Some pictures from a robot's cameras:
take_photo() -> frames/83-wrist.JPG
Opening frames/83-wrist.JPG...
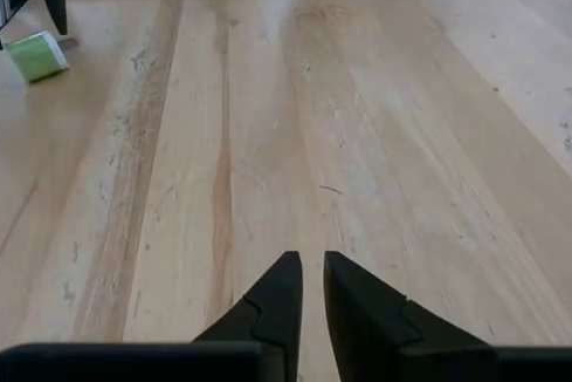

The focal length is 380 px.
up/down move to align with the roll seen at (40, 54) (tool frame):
up: 60mm
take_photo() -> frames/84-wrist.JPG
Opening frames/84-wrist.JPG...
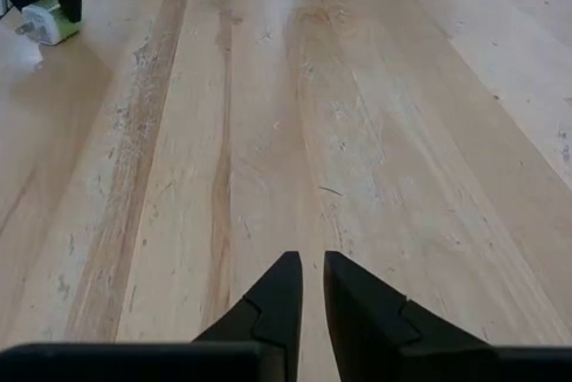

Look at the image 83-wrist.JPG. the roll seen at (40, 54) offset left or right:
left: 197mm
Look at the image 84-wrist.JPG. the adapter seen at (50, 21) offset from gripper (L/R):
left: 202mm
